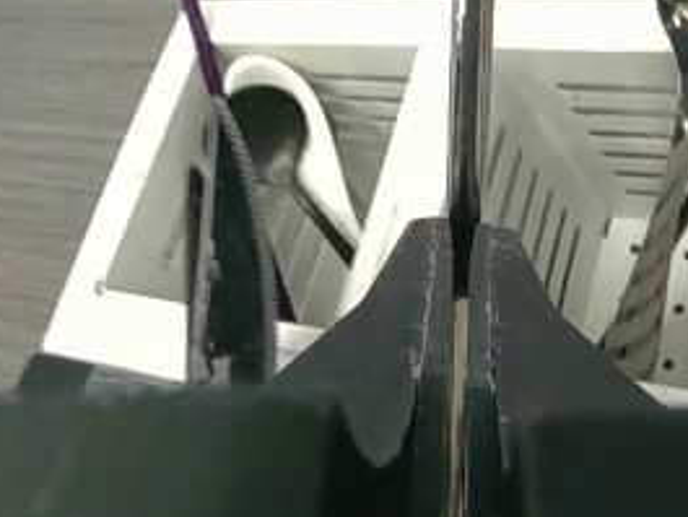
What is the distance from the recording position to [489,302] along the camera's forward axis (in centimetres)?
11.3

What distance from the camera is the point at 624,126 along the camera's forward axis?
258mm

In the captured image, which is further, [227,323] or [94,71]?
[94,71]

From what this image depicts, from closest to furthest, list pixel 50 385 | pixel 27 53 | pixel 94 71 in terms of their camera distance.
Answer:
pixel 50 385 < pixel 94 71 < pixel 27 53

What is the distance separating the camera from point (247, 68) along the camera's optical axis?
0.282m

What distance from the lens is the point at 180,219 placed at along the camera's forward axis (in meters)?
0.291

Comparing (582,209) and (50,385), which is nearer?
(50,385)

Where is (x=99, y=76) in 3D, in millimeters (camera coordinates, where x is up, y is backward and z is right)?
(91, -518, -120)

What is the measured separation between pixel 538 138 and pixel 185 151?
98mm

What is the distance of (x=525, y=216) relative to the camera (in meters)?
0.271

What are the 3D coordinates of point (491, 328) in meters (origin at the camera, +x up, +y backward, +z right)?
(-0.007, -0.105, 0.015)

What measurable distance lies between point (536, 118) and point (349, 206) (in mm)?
63

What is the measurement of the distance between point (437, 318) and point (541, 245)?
17.6 centimetres

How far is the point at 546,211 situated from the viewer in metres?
0.283

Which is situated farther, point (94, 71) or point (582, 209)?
point (94, 71)

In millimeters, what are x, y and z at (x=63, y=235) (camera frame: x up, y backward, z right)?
(12, -484, -126)

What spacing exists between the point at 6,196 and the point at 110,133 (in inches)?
2.42

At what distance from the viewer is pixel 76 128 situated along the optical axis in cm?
50.9

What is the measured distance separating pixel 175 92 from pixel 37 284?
0.714 feet

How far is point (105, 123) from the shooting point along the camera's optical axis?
501 mm

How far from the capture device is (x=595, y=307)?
0.315 m

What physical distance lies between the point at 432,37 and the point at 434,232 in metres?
0.119

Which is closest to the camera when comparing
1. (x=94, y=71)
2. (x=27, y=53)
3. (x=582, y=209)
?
(x=582, y=209)
